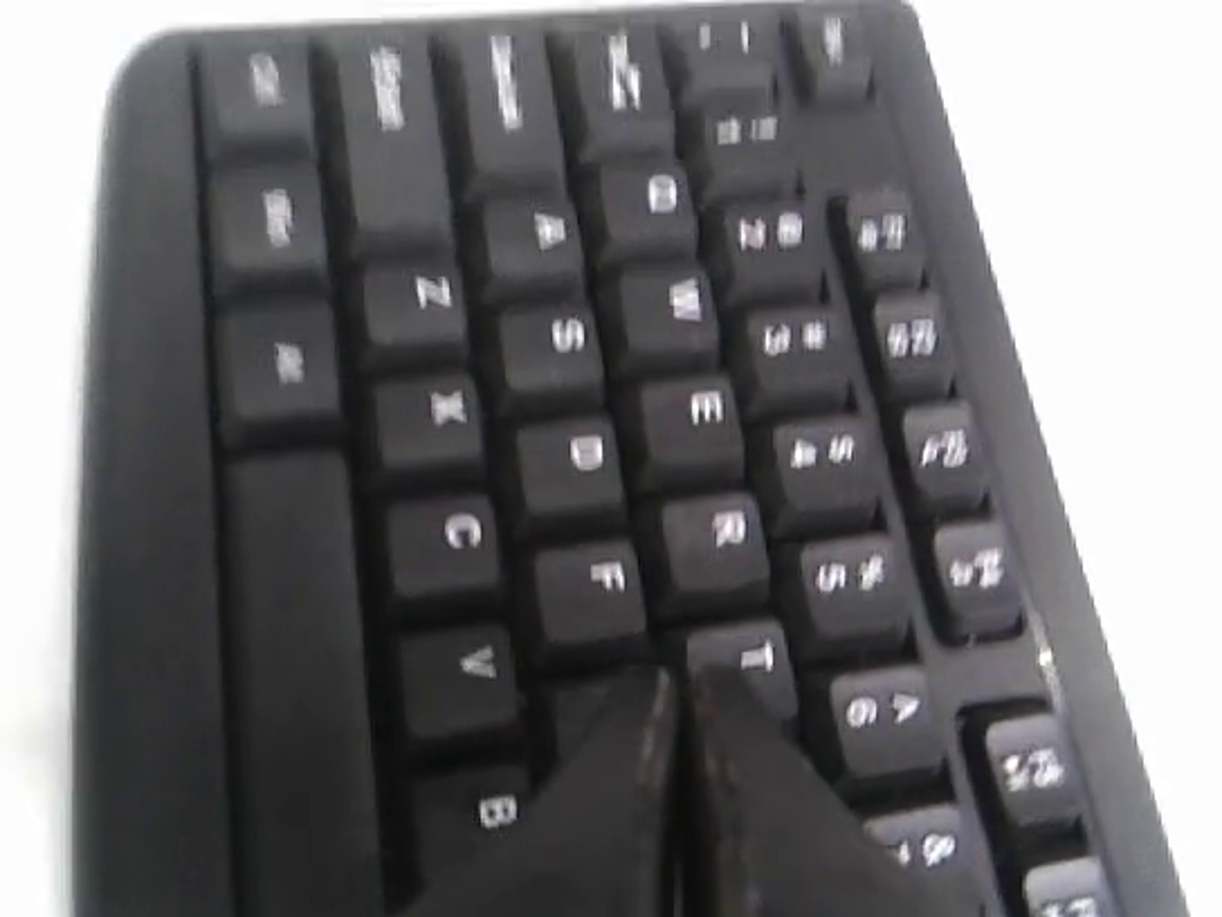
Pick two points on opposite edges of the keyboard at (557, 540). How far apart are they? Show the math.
Physical size ≈ 14.3 cm
Opposite edges: (81, 540), (1070, 540)
Size in pixels = 1070 - 81 = 989 px
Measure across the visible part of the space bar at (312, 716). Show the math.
Physical size ≈ 1.7 cm
Opposite edges: (231, 721), (366, 714)
Size in pixels = √((366 - 231)² + (721 - 714)²) = 135 px
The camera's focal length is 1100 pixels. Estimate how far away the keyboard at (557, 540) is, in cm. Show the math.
Depth = focal length × physical size / size in pixels = 1100 × 14.3 / 989 = 15.9 cm
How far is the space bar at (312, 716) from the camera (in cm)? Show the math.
Depth = focal length × physical size / size in pixels = 1100 × 1.7 / 135 = 13.9 cm
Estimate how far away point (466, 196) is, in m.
0.175
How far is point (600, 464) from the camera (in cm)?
16.0
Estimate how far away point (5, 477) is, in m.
0.166
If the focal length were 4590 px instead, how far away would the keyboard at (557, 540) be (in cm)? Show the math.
Depth = focal length × physical size / size in pixels = 4590 × 14.3 / 989 = 66.4 cm
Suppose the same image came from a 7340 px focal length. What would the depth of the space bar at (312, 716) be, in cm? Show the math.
Depth = focal length × physical size / size in pixels = 7340 × 1.7 / 135 = 92.4 cm
